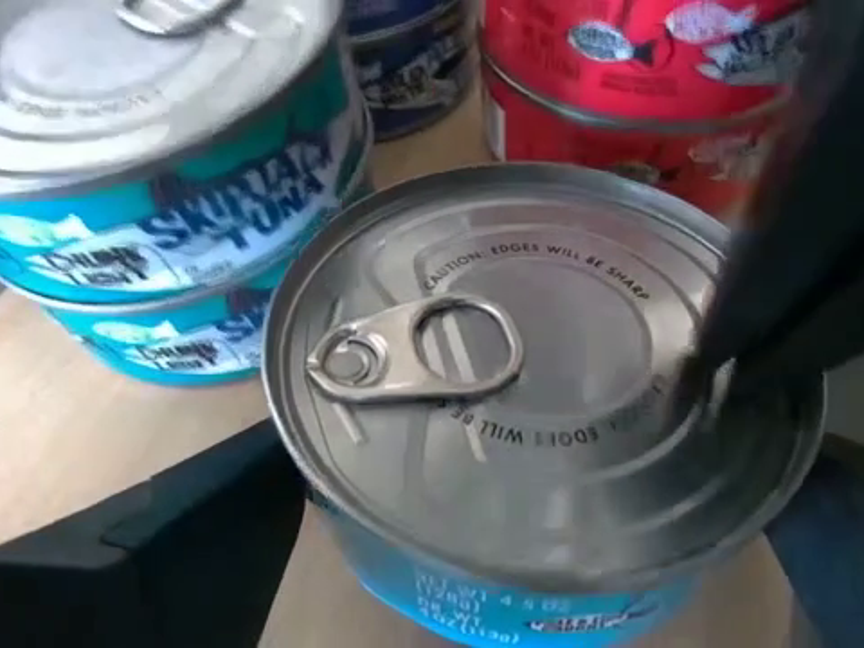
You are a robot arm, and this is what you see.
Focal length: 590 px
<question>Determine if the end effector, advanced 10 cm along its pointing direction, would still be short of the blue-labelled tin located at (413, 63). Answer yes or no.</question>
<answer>No.</answer>
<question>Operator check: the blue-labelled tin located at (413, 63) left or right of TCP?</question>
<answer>Left.</answer>
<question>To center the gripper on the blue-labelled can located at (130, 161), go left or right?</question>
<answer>Left.</answer>
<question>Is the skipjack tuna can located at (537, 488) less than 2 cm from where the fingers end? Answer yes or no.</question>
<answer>No.</answer>
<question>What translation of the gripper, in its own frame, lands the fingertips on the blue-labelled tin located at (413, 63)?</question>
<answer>2.8 cm left, 6.9 cm up, 7.6 cm forward.</answer>
